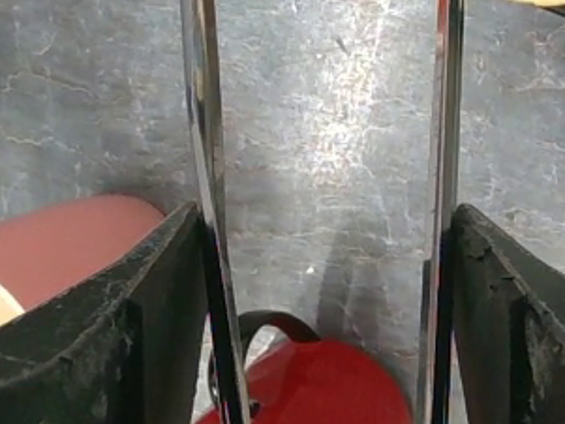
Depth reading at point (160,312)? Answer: ~10.8 cm
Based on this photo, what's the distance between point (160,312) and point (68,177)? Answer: ~28.4 cm
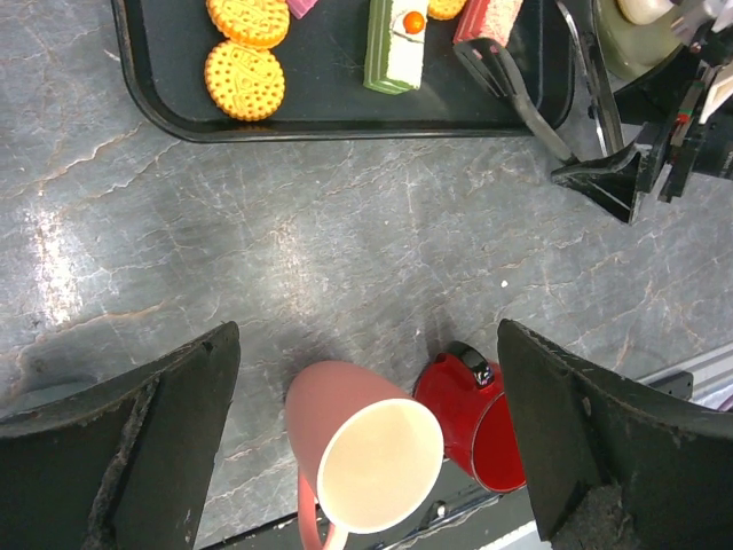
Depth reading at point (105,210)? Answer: ~26.3 cm
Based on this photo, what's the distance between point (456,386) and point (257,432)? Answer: ~15.1 cm
